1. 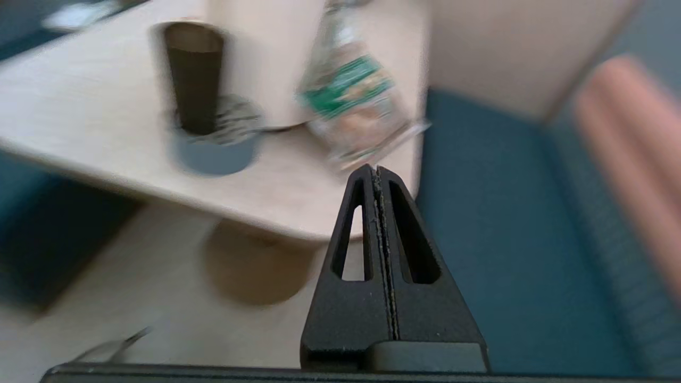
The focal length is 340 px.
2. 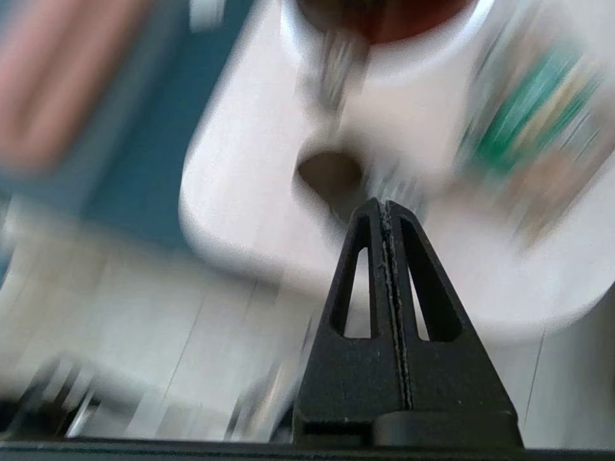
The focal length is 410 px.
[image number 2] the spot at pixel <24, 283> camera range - 78.7 in
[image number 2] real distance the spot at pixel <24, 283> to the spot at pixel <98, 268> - 17.9 in
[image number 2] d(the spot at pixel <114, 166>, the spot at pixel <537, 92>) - 46.0 in
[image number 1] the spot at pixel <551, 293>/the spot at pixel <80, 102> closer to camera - The spot at pixel <80, 102>
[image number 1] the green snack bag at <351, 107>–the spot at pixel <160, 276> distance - 36.5 in
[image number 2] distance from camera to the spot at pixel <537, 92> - 16.4 in
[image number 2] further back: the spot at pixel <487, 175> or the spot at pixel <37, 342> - The spot at pixel <37, 342>
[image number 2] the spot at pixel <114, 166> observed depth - 49.5 in
